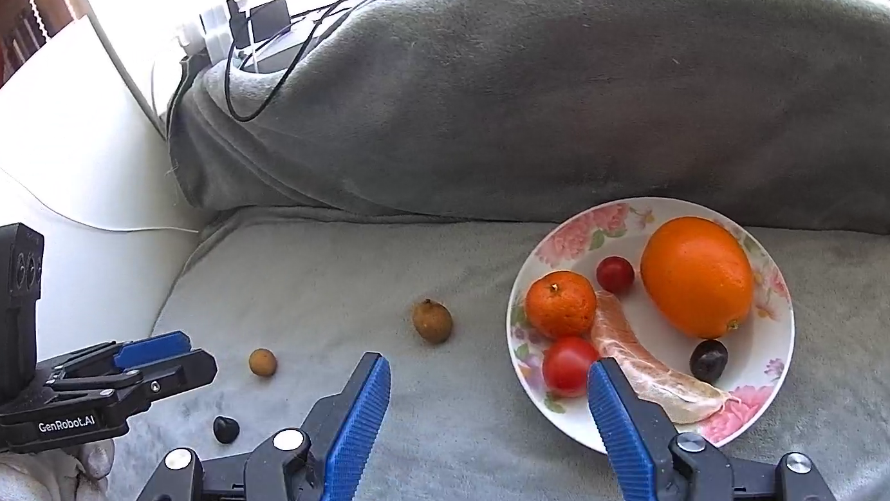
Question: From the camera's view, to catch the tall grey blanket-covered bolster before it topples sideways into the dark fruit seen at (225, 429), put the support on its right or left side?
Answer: left

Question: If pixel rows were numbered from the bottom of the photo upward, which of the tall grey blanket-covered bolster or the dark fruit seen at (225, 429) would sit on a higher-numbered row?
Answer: the tall grey blanket-covered bolster

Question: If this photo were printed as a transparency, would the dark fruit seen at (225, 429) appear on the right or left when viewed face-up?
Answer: left

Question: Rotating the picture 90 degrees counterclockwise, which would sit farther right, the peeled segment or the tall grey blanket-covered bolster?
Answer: the peeled segment

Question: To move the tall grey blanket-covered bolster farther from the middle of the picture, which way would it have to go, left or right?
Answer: right

